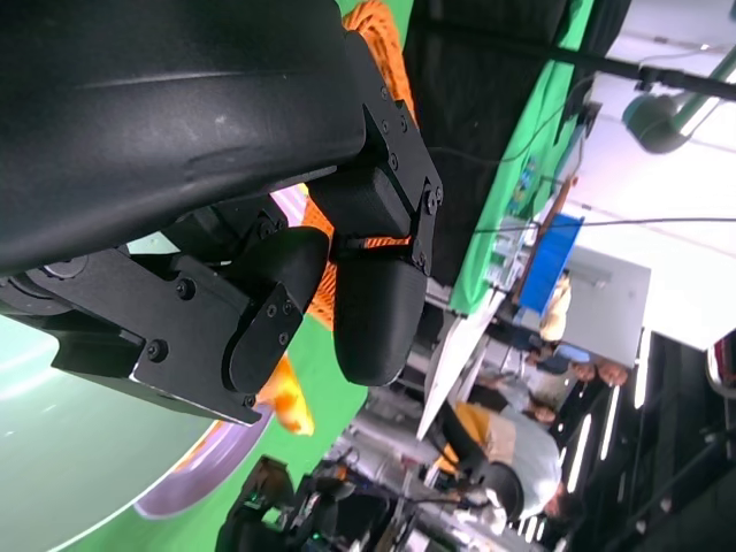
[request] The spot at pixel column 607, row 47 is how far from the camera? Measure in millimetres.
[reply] 1192 millimeters
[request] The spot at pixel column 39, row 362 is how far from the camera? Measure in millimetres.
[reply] 284 millimeters
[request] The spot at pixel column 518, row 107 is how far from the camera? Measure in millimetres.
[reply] 860 millimeters
